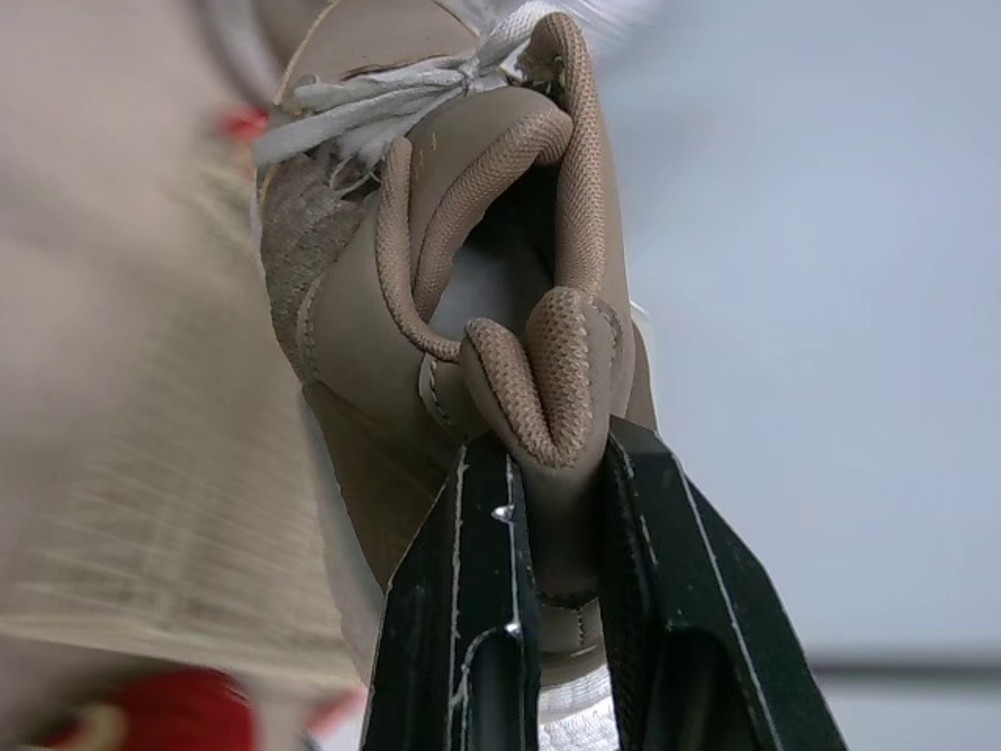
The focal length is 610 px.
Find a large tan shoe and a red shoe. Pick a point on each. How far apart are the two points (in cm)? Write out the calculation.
Large tan shoe: pixel (440, 202), depth ≈ 10.5 cm
Red shoe: pixel (127, 720), depth ≈ 26.1 cm
Gap across the image ≈ 23.2 cm
Depth gap = 26.1 - 10.5 = 15.6 cm
Distance = sqrt(gap across the image^2 + depth gap^2) = sqrt(23.2^2 + 15.6^2) = 28.0 cm
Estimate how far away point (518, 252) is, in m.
0.117
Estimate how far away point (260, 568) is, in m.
0.355
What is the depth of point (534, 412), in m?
0.077
